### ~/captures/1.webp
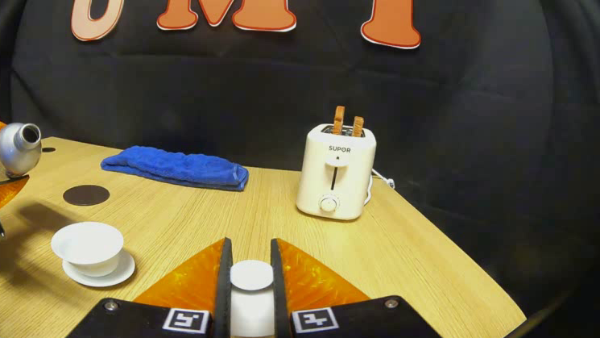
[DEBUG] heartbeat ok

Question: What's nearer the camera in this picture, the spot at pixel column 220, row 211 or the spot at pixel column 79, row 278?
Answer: the spot at pixel column 79, row 278

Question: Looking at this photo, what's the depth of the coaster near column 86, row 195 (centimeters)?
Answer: 37.4 cm

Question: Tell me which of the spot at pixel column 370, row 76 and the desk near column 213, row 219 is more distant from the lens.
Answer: the spot at pixel column 370, row 76

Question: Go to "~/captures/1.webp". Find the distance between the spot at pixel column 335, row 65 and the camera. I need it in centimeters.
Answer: 54.6 cm

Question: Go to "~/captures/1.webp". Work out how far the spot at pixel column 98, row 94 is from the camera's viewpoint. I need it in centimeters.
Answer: 58.4 cm

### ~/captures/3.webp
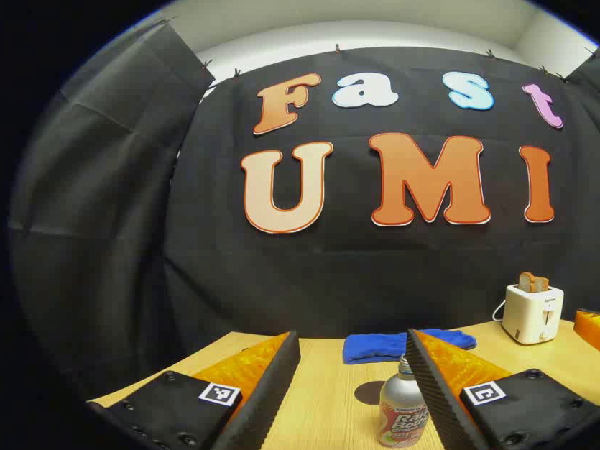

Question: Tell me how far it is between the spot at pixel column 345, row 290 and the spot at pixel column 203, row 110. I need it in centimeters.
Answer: 113.0 cm

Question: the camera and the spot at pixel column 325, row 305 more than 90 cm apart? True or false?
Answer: false

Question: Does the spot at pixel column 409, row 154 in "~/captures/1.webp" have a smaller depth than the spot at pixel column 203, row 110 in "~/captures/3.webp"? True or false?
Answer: true

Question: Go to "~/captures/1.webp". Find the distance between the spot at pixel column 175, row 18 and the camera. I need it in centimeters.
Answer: 49.7 cm

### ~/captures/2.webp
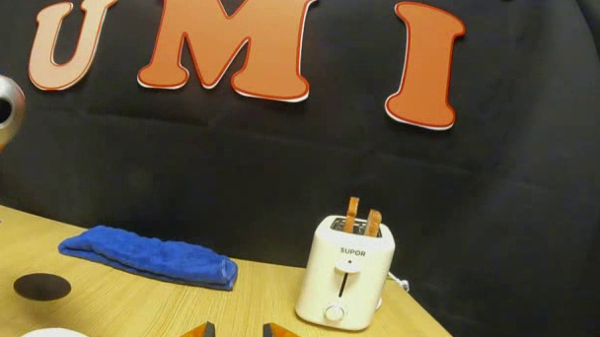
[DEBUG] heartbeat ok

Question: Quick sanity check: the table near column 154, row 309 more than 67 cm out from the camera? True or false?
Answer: false

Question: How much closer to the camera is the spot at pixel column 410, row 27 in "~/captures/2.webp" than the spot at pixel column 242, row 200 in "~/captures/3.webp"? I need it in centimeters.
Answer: 18.2 cm

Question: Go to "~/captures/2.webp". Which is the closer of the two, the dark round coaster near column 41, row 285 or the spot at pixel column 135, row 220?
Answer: the dark round coaster near column 41, row 285

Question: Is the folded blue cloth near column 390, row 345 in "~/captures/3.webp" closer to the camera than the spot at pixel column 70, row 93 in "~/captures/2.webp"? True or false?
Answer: true

